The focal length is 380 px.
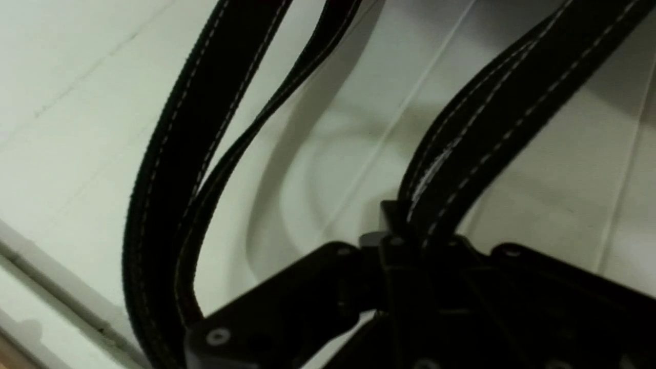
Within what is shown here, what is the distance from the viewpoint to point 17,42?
0.333m

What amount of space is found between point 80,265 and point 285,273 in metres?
0.205

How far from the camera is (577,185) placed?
0.252 metres

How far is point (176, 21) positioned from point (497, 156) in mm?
330

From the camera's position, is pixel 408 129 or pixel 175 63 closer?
pixel 408 129

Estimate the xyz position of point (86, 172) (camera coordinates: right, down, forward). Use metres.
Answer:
(-0.178, -0.010, 0.275)

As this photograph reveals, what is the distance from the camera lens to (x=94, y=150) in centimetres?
28.3

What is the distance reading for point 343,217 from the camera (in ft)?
0.839

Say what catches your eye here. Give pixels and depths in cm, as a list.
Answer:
- handle (512,118): 10.8 cm

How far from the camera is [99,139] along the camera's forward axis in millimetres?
287

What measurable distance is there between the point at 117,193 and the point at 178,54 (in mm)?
134

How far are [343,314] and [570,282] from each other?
0.067 metres

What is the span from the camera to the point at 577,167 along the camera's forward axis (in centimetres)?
25.6

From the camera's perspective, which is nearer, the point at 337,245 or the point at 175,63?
the point at 337,245

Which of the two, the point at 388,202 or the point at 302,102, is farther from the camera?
the point at 302,102

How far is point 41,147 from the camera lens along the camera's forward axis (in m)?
0.286

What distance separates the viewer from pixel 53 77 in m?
0.315

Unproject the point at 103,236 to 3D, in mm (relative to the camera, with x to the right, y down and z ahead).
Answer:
(-152, 34, 253)
